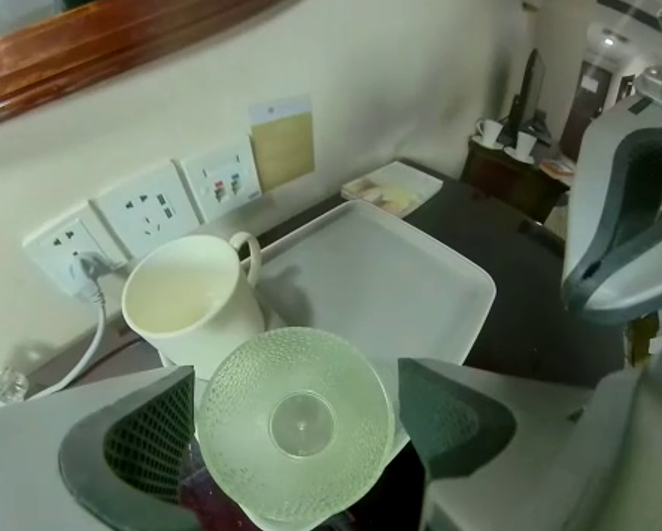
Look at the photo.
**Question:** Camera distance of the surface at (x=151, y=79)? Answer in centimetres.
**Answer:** 12.7 centimetres from the camera.

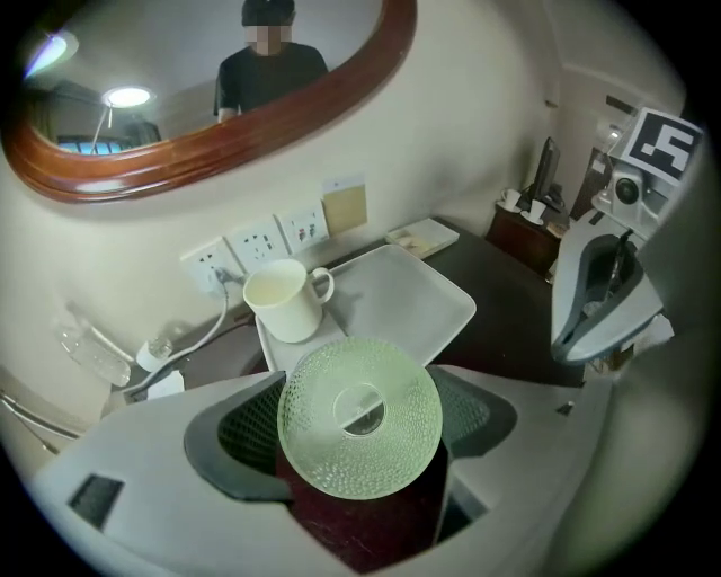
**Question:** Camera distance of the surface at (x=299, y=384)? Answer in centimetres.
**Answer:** 8.5 centimetres from the camera.

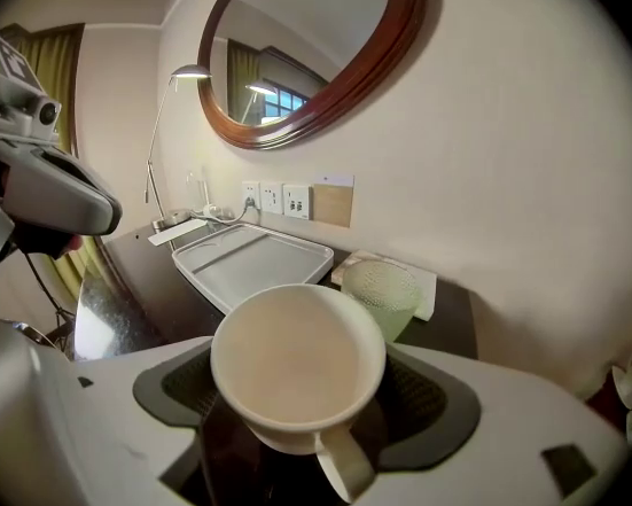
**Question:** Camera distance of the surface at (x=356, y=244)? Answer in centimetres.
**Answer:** 40.6 centimetres from the camera.

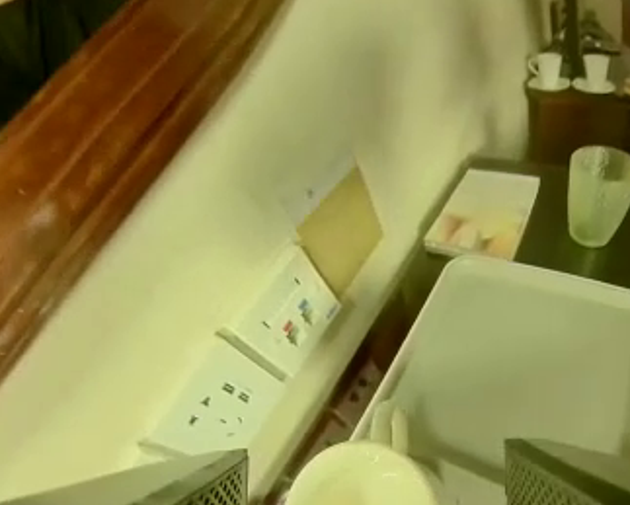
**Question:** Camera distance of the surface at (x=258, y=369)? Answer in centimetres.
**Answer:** 22.9 centimetres from the camera.

